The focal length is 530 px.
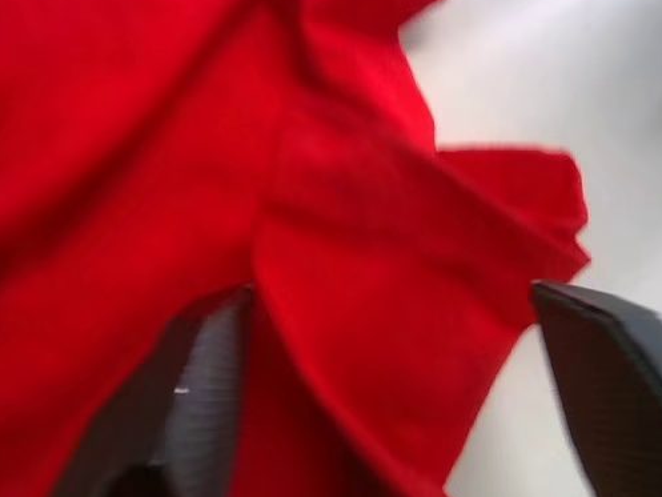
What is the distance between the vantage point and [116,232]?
11.3cm

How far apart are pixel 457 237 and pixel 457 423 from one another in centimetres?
4.0

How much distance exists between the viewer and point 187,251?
11.3cm

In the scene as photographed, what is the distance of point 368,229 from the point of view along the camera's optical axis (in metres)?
0.117

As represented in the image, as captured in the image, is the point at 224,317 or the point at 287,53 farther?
the point at 287,53

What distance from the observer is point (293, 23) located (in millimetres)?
144

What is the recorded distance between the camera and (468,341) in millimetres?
113

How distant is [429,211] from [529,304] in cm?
3.1

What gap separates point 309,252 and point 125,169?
45 millimetres

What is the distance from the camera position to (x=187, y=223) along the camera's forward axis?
116 mm

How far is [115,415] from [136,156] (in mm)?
72

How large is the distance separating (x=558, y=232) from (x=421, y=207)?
4.0 cm

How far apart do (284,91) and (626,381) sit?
10.3cm

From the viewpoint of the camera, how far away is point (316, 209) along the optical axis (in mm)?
116

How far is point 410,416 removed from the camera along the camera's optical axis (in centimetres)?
10.5

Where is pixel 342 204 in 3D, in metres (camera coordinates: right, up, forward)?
(0.003, 0.010, 0.117)

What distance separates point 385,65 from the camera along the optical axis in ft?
0.494

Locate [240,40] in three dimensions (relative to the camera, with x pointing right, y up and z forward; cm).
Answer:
(-2.4, 5.5, 14.1)

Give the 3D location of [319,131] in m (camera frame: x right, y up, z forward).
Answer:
(-0.003, 0.028, 0.126)

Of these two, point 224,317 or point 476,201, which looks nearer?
point 224,317

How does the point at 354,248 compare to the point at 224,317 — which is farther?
the point at 354,248
